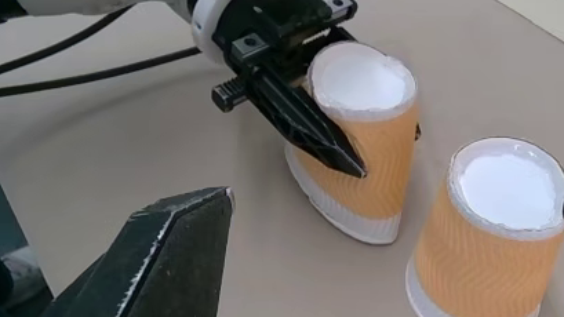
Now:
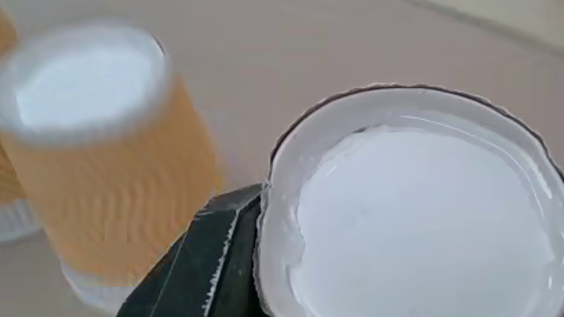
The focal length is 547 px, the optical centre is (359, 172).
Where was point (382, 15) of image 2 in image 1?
out of view
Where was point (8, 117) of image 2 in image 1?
[457, 192]
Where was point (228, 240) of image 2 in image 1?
on the gripper
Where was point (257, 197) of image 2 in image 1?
on the gripper
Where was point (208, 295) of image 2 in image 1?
on the gripper
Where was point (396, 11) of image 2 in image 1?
out of view
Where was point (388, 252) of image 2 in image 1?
out of view
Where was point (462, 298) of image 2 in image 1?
out of view
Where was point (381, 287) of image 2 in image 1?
out of view
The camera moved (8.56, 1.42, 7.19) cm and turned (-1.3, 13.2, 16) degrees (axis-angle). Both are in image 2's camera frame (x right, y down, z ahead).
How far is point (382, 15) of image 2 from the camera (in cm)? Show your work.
Match in image 1: out of view, so can't triangulate
Depth by eye ≈ 32.6 cm
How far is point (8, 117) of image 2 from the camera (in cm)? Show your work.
Match in image 1: (457, 192)
Lens distortion: small
Without the rotation = (457, 192) rotated by (1.3, -13.2, -16) degrees = (331, 170)
Parallax in x = 331 - 8 = 323 px
Pixels from centre = 331 - 359 = -28 px
Depth = (focal length · move right - pixels from centre · move ahead) / parallax = (547 · 8.56 - (-28) · 7.19) / 323 = (4682.32 - (-201.32)) / 323 = 4883.64 / 323 = 15.1 cm
